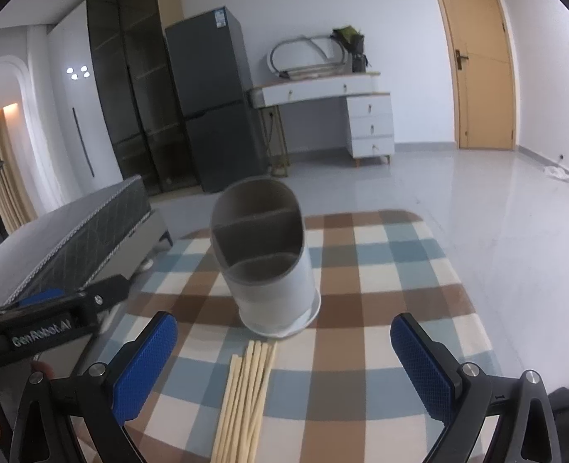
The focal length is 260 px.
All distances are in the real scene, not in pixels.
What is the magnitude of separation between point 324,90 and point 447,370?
1.802 meters

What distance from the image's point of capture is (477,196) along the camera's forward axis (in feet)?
3.961

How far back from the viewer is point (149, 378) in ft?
0.244

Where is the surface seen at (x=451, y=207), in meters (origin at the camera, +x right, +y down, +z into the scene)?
(0.887, -0.132, 1.154)

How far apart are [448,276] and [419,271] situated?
51mm

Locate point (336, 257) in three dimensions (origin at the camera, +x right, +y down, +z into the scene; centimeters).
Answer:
(9.0, 4.5, 43.8)

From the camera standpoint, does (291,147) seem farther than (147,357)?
Yes

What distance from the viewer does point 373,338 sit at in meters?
0.284

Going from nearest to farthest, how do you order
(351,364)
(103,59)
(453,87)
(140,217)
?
1. (351,364)
2. (140,217)
3. (103,59)
4. (453,87)

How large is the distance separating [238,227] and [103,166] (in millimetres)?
2418

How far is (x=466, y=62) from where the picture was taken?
1.591 metres

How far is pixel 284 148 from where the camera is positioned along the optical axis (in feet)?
7.130

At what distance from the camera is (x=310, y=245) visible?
1.590ft

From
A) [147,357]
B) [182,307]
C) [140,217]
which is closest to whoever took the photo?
[147,357]

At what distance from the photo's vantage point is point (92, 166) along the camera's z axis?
1936 mm

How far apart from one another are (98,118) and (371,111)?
2299mm

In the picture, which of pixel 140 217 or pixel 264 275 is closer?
pixel 264 275

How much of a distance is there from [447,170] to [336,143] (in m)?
1.019

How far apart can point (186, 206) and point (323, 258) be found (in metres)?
1.616

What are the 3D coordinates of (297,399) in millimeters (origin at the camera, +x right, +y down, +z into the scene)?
(14, 181, 234)

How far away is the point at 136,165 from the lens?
6.343ft

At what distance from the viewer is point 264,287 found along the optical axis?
0.850 ft

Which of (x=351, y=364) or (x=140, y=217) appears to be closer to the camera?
(x=351, y=364)
